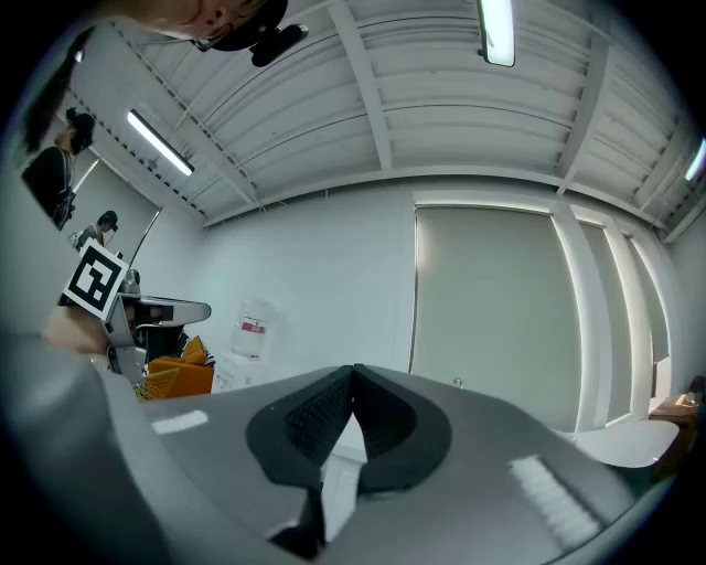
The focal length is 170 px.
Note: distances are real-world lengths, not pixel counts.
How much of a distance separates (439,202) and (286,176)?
73.59 inches

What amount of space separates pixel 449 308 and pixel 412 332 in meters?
0.399

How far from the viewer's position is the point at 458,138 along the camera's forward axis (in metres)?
1.126

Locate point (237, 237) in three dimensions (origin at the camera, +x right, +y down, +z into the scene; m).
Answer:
(-1.778, -0.652, 2.202)

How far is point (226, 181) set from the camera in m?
1.786

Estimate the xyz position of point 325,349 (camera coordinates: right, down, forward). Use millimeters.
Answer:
(-200, 487, 1120)

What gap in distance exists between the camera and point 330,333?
1.162 m

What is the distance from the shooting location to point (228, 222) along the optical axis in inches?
102.81

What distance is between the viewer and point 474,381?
902 mm

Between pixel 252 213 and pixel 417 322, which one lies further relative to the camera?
pixel 252 213

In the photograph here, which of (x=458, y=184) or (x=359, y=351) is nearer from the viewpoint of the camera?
(x=359, y=351)

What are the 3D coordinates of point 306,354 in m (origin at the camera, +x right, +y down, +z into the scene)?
(-0.355, 0.549, 1.144)

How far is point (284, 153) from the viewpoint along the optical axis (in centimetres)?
157.1

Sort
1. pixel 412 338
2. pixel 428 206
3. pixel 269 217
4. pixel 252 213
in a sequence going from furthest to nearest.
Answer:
pixel 252 213 > pixel 269 217 > pixel 428 206 > pixel 412 338

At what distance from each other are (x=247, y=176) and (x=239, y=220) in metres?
0.868

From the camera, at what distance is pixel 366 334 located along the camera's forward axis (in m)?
1.084

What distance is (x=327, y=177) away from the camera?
5.648 ft

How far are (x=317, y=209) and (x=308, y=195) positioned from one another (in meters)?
0.390

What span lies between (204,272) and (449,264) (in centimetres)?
336.8

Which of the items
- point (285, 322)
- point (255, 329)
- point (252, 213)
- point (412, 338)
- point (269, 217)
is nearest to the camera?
point (412, 338)

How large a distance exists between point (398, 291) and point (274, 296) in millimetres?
1115

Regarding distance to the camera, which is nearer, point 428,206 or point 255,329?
point 255,329

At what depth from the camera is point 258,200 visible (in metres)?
2.067
